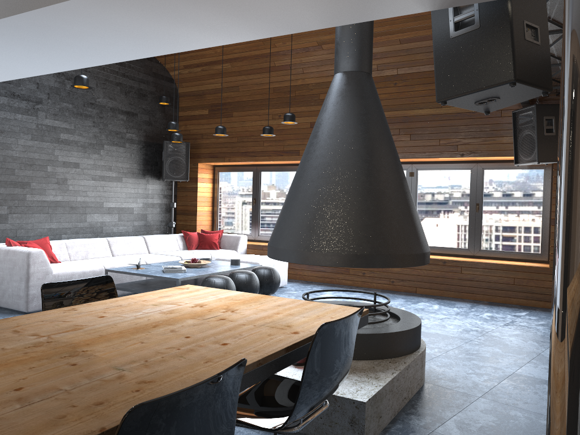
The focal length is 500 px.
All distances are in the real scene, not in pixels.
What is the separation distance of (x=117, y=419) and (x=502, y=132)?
6.60m

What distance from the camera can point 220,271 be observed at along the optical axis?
5.87 m

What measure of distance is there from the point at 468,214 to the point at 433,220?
20.1 inches

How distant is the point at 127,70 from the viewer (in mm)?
8412

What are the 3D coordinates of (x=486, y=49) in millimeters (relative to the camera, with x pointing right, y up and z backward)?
(975, 829, -2496)

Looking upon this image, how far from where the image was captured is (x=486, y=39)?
8.19ft

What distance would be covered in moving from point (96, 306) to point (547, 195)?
6311 millimetres

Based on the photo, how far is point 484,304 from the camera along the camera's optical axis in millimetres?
6597

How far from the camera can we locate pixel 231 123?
29.2 ft

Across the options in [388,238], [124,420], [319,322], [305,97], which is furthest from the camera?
[305,97]

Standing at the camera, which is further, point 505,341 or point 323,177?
point 505,341

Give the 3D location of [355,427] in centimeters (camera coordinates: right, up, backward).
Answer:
(34, -108, -257)

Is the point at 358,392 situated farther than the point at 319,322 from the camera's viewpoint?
Yes

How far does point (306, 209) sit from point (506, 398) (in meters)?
1.82

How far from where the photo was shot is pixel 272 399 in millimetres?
2150

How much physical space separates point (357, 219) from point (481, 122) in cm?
439

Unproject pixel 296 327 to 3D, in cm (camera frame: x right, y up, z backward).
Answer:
(3, -47, -211)

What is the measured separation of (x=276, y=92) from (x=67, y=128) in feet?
10.9

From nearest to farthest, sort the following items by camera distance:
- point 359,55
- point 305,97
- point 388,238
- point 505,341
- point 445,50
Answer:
point 445,50 < point 388,238 < point 359,55 < point 505,341 < point 305,97

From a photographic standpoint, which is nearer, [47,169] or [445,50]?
[445,50]

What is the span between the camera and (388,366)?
3127 millimetres

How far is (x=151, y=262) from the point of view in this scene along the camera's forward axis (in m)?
6.77

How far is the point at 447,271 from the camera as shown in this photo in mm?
7070
